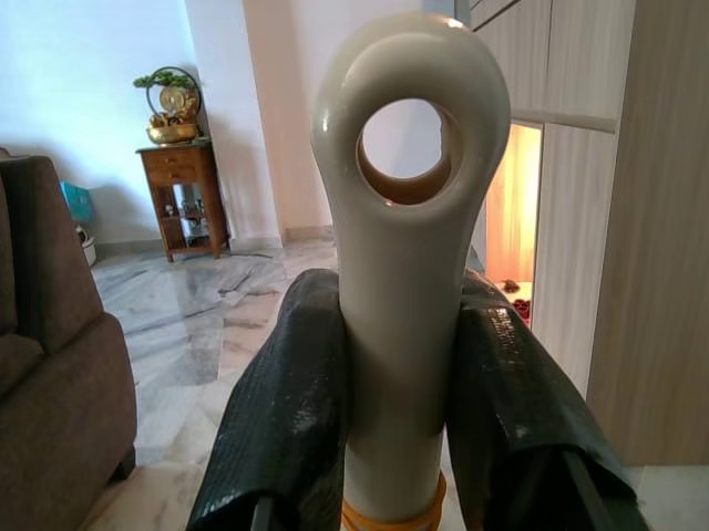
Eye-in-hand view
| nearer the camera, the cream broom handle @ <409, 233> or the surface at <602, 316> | the cream broom handle @ <409, 233> |
